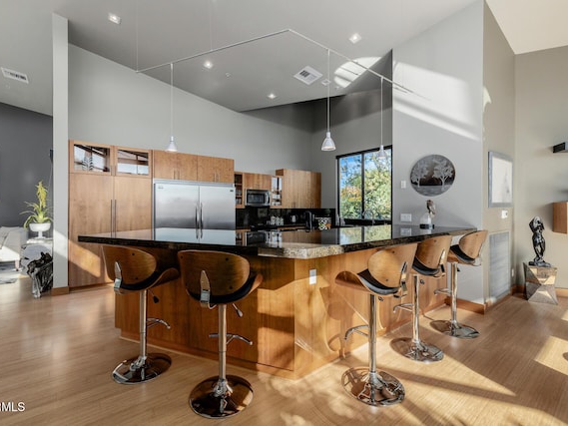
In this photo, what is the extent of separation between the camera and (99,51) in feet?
16.1

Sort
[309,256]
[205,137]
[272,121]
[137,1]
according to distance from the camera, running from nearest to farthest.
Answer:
[309,256], [137,1], [205,137], [272,121]

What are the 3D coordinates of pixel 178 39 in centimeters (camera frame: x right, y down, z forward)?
(-149, -244, 440)

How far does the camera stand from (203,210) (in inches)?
224

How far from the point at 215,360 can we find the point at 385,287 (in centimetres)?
141

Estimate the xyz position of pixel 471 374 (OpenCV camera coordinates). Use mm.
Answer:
(1347, 1163, 2331)

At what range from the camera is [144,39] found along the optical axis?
4.47 m

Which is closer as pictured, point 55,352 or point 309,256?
point 309,256

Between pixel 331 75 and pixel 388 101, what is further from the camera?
pixel 388 101

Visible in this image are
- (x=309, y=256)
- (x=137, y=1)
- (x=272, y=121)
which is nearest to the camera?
(x=309, y=256)

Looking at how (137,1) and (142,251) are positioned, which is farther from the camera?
(137,1)

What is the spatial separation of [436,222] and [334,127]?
14.3 ft

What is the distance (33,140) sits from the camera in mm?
7567

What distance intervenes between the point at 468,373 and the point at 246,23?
4.35 metres

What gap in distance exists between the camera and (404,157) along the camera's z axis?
446 centimetres

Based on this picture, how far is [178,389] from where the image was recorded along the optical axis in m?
2.06

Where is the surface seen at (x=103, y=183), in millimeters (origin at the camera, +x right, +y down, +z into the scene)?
(-2707, -448, 4656)

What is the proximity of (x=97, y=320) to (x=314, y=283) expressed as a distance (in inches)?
100

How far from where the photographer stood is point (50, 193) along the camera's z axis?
25.0 feet

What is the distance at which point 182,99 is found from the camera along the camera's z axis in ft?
19.9

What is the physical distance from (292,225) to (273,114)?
9.24 feet

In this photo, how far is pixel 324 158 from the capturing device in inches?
325

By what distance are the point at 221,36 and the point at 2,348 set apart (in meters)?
4.24
